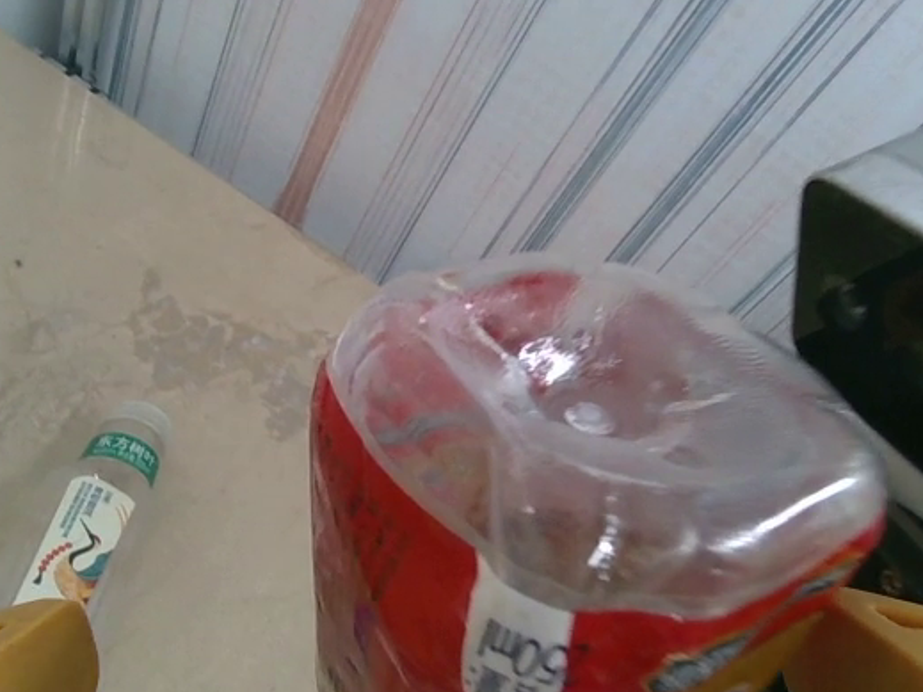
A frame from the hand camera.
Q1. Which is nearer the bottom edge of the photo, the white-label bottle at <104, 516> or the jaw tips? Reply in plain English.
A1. The jaw tips are nearer the bottom of the photo than the white-label bottle at <104, 516>.

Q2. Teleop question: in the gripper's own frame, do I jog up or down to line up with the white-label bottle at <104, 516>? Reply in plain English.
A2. Shift down.

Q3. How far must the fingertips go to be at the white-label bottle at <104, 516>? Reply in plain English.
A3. Around 27.8 cm, I'd say.

